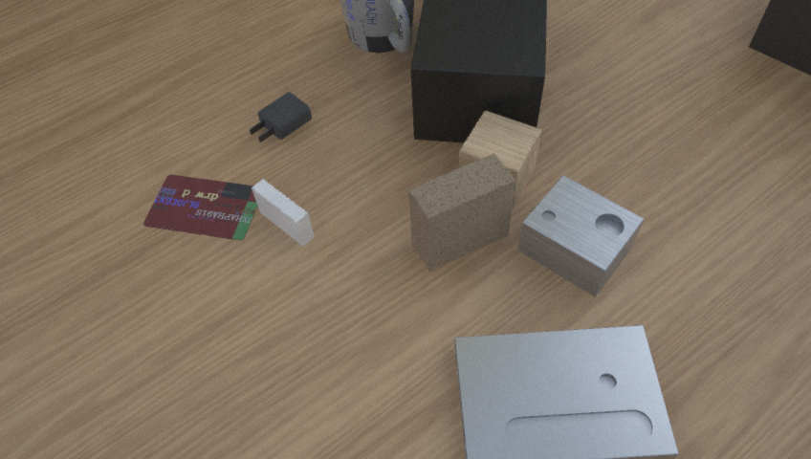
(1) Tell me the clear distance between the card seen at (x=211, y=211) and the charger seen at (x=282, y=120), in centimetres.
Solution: 4.3
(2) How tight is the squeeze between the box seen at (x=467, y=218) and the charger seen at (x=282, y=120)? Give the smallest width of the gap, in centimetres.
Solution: 15.7
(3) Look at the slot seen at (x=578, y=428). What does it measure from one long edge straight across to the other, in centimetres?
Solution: 2.0
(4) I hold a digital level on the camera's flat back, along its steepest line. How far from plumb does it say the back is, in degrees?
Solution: 55
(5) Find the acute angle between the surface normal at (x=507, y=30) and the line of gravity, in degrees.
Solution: 0
